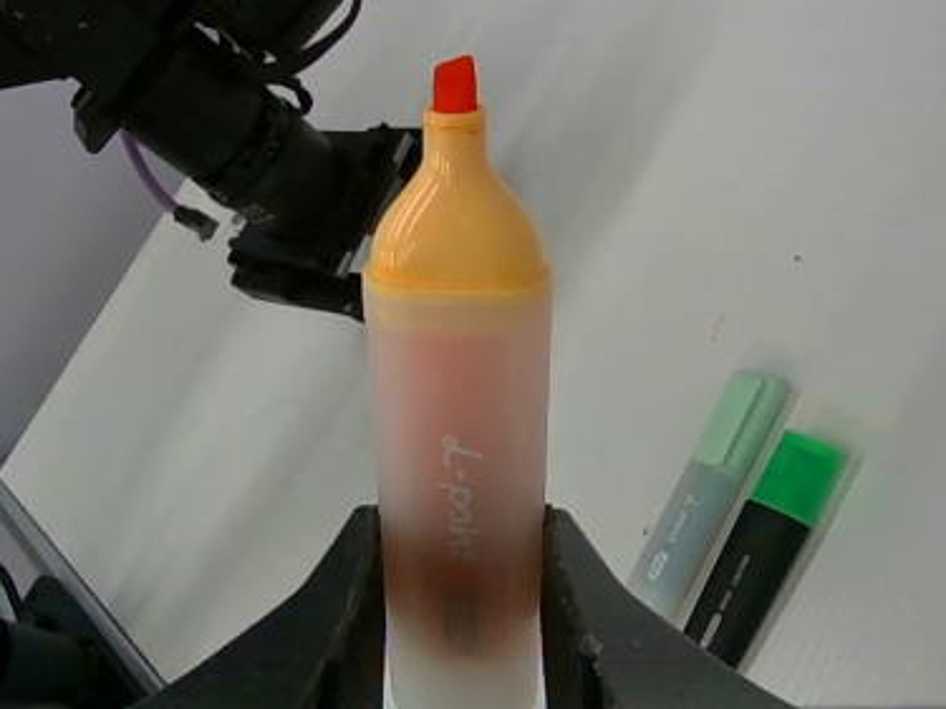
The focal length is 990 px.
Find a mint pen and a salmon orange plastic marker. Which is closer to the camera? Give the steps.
Mint pen: at (753, 399), depth ≈ 40.4 cm
Salmon orange plastic marker: at (457, 278), depth ≈ 11.6 cm
Compare the depths: 11.6 < 40.4
Closer to the camera: salmon orange plastic marker
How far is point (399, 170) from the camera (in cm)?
48.4
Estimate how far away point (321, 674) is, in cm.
8.6
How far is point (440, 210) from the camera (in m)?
0.12
